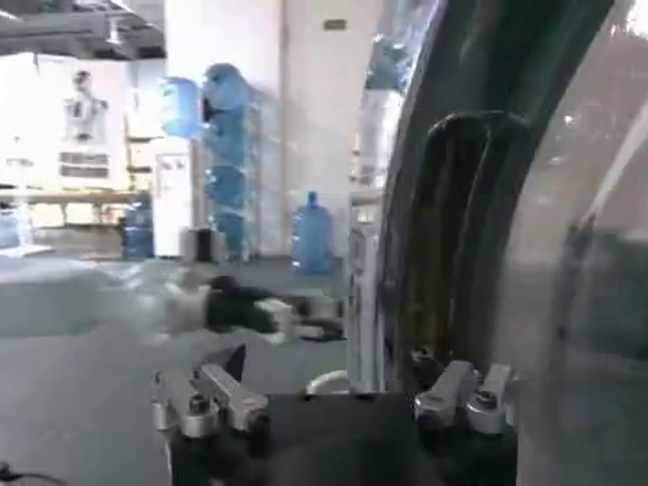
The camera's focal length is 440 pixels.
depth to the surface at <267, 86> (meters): 2.867
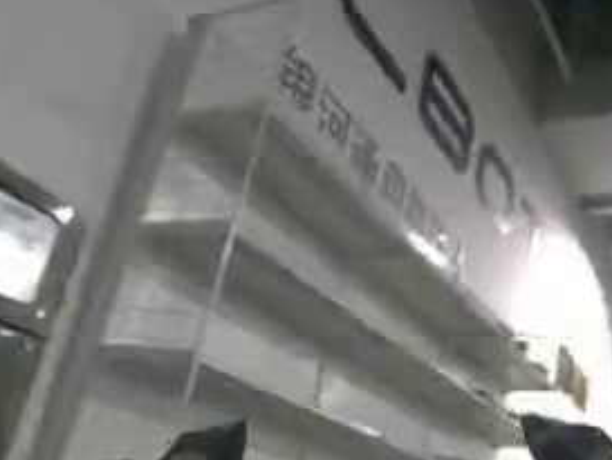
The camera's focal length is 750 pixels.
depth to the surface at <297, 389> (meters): 2.526
